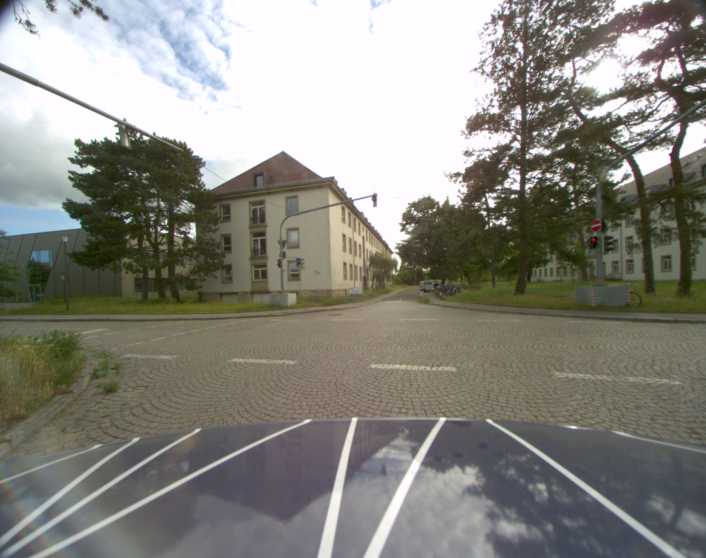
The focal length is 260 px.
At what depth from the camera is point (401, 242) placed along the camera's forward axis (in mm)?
34655

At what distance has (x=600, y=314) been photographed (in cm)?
1138

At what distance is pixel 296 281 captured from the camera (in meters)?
28.0

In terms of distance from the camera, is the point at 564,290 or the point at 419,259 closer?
the point at 564,290

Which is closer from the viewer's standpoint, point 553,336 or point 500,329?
point 553,336

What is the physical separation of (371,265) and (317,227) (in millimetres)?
18777

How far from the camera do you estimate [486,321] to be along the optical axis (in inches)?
432

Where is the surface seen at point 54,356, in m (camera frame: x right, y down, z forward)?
(-5.89, 1.53, 5.16)

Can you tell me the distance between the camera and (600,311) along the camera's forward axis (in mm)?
11617

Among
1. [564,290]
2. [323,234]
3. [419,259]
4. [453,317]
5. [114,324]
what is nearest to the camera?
[453,317]

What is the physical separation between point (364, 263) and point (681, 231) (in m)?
34.8

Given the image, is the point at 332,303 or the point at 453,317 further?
the point at 332,303

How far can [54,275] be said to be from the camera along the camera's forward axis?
122 ft

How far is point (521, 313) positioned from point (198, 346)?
46.0ft

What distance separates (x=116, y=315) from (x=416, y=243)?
97.7 ft

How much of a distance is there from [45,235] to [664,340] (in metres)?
60.7

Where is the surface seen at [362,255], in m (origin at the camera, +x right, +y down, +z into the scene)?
(1.52, -3.83, 41.97)

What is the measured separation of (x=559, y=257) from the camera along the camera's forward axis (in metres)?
18.2

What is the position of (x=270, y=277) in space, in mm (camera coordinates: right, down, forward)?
(-9028, -130, 28748)

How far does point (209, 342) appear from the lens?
7965 mm

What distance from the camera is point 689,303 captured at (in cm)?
1194

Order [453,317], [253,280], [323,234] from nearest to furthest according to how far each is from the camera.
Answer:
[453,317] < [323,234] < [253,280]

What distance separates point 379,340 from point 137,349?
689 centimetres
